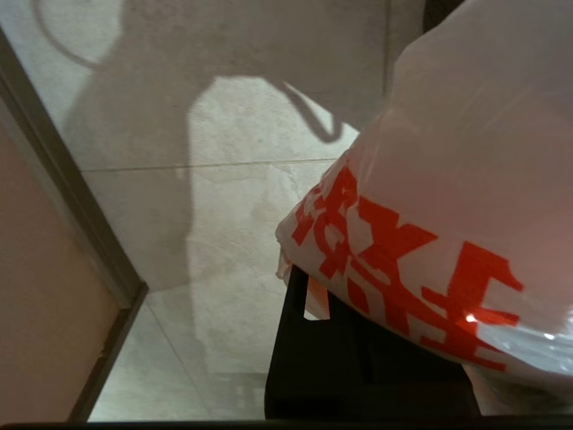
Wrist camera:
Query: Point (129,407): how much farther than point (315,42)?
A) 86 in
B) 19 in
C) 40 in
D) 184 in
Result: B) 19 in
